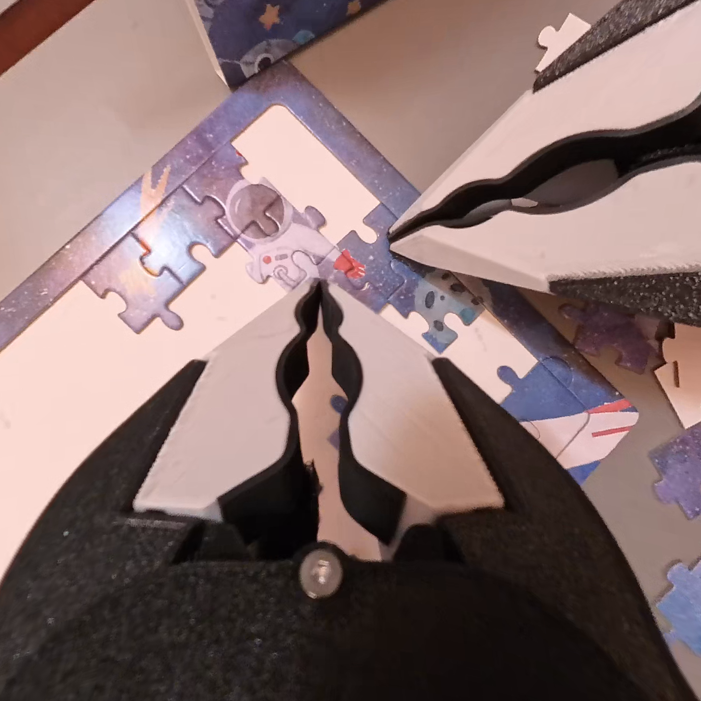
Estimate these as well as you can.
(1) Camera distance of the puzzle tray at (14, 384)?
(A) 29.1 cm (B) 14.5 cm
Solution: B
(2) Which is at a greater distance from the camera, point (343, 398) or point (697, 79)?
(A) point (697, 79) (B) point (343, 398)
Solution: B
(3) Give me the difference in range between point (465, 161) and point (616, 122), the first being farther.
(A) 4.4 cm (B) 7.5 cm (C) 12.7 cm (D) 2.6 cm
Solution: D
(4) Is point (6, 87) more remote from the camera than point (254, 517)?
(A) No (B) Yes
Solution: B
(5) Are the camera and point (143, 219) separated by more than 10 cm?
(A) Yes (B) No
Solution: A
